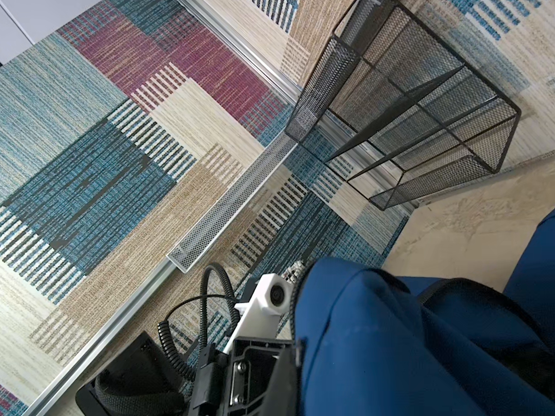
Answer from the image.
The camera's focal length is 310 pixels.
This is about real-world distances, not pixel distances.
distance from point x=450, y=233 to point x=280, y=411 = 0.60 m.
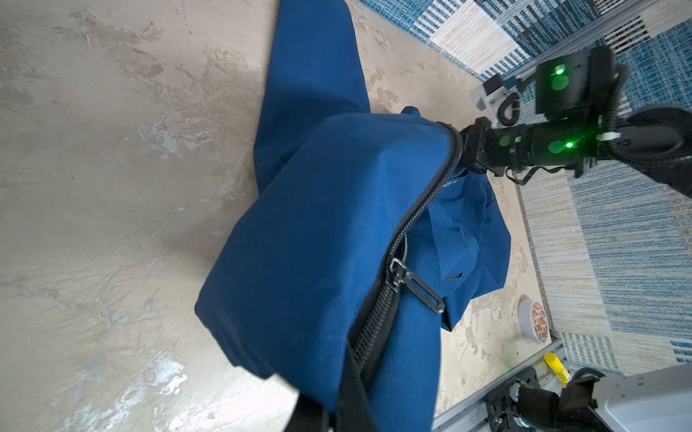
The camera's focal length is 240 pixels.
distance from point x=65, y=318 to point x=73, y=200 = 0.09 m.
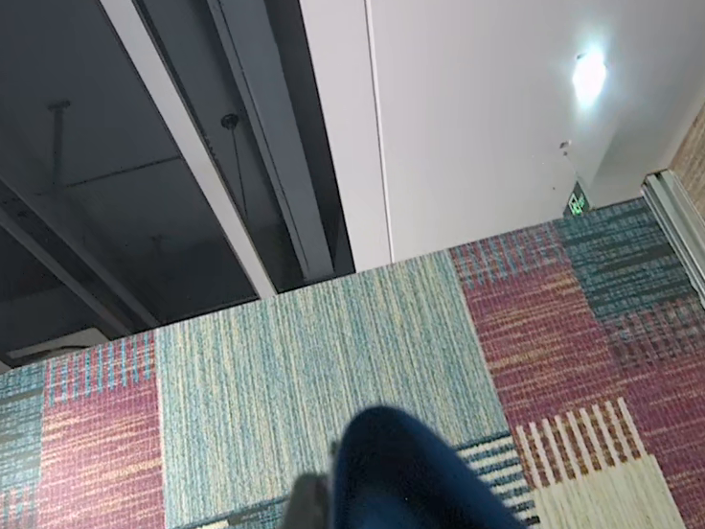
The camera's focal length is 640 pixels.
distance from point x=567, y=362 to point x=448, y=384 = 0.14 m.
